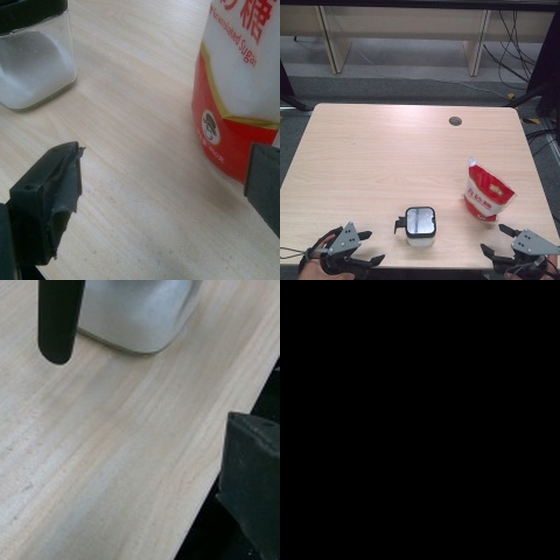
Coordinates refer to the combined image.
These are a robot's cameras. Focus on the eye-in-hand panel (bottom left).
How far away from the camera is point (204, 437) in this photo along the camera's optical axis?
17.2 cm

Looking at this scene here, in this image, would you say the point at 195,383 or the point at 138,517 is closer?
the point at 138,517

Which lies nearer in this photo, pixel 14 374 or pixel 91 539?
pixel 91 539

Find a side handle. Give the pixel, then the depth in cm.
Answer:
(59,284), 12.6 cm

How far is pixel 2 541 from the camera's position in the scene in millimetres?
131

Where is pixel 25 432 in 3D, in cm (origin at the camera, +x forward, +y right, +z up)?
(15.5, -4.9, -0.5)

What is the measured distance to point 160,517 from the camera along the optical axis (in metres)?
0.15

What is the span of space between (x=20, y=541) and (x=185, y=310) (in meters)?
0.12

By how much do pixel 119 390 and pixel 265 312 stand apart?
0.10m

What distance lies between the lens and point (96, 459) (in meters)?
0.16

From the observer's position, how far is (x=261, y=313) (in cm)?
22.4

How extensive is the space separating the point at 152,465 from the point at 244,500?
0.223ft

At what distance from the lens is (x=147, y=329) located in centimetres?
17.2

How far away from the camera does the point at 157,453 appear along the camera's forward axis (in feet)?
0.54

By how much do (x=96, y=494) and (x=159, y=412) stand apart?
49mm

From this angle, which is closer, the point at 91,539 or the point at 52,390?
the point at 91,539

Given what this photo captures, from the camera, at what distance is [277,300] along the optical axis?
0.766ft

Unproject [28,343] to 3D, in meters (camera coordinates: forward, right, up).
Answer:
(0.181, -0.055, 0.038)
